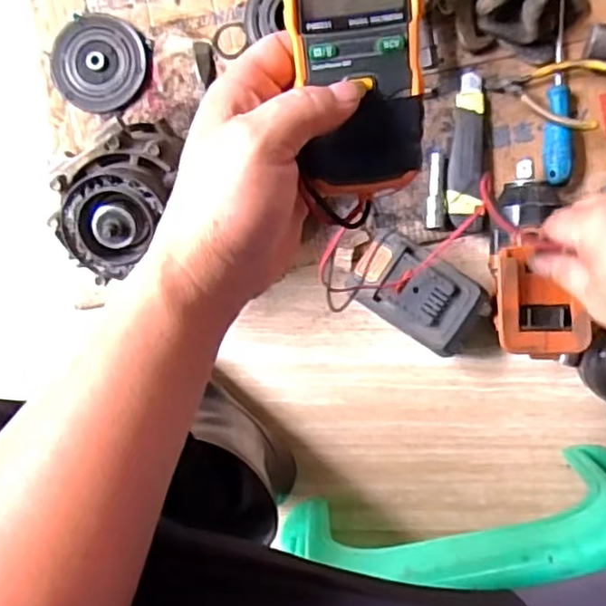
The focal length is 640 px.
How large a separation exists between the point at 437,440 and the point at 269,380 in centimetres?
18.7

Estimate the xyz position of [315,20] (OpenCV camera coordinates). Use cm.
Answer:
(0.6, -12.4, 28.2)

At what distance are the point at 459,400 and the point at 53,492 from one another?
19.92 inches

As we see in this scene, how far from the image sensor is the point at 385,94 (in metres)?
0.295

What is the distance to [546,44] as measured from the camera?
643 mm

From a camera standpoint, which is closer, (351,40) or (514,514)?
(351,40)

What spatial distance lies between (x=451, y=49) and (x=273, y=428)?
440 mm

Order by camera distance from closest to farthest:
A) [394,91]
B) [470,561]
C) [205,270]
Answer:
1. [205,270]
2. [394,91]
3. [470,561]

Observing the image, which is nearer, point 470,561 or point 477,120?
point 470,561

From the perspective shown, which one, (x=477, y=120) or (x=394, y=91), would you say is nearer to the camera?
(x=394, y=91)

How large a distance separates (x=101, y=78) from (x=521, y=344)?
1.737 ft

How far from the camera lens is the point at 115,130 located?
0.545m

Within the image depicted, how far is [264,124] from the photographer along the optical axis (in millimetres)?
259

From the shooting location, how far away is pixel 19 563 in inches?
8.73

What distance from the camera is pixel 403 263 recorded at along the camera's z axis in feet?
1.967

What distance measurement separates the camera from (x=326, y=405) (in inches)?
27.24

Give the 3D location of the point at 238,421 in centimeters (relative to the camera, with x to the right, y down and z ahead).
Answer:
(-6.2, 11.5, 62.5)

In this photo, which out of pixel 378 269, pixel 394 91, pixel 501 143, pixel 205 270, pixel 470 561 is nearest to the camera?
pixel 205 270

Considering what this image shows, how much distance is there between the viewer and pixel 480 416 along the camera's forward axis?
66.7cm

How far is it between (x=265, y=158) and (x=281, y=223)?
34mm

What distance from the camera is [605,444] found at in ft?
2.153

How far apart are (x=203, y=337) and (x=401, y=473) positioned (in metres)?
0.454

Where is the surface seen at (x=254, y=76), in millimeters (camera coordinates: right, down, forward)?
(-22, -103, 291)
